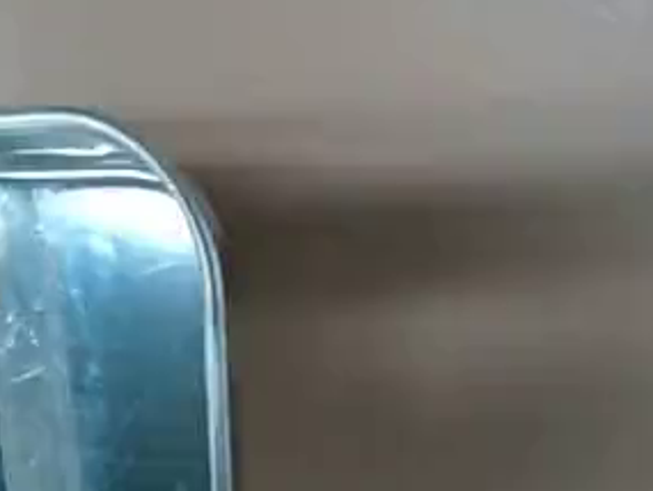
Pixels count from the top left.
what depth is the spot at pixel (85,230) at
18.6 cm
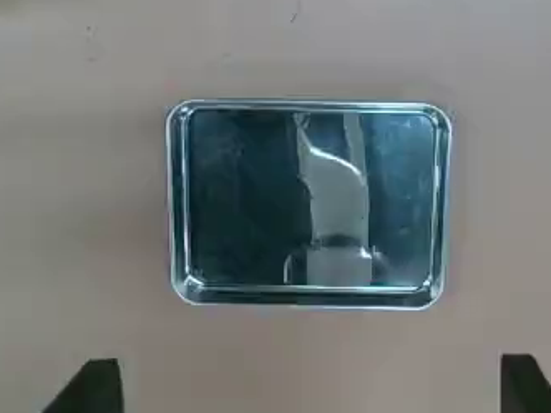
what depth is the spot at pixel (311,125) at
60.5 cm
